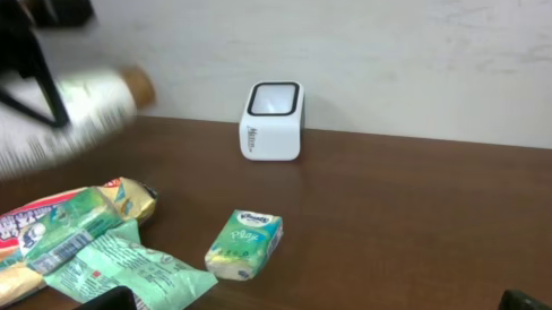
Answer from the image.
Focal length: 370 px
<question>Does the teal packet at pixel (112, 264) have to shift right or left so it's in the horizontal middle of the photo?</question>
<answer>right</answer>
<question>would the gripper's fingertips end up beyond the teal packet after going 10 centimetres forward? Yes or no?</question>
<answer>no</answer>
